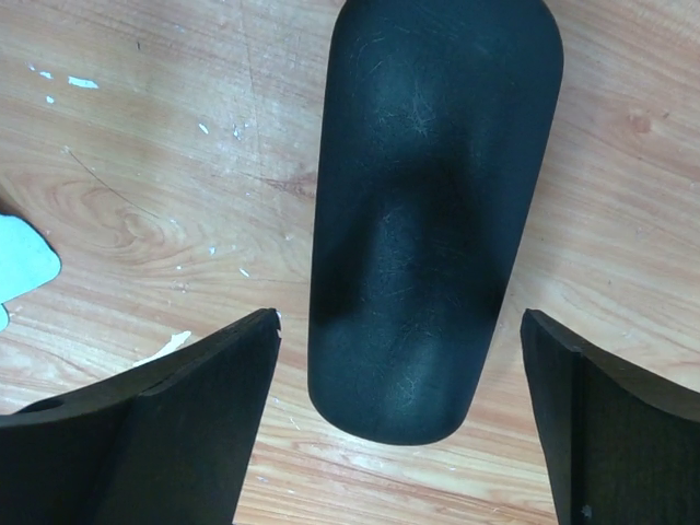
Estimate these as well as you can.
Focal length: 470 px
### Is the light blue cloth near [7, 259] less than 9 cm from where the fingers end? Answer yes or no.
No.

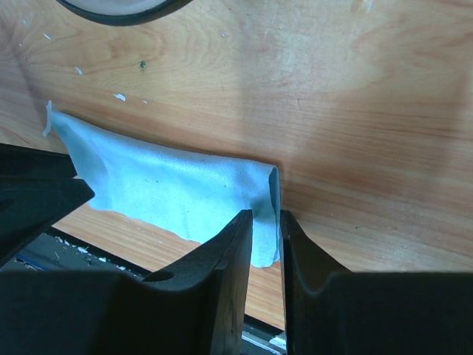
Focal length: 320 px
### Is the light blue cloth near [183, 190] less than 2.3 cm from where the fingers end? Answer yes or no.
No.

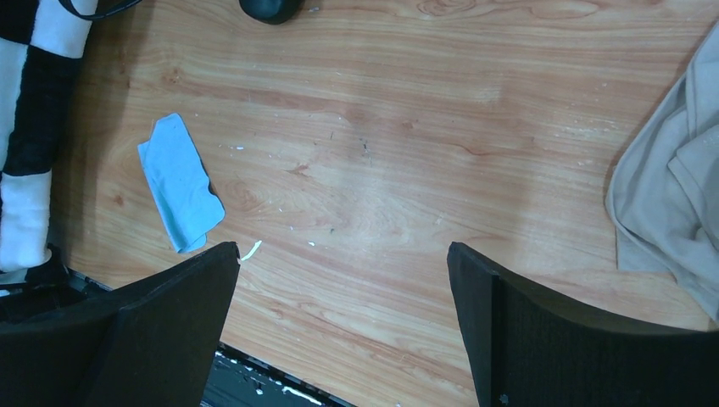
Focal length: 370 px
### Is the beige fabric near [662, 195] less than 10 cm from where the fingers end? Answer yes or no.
No.

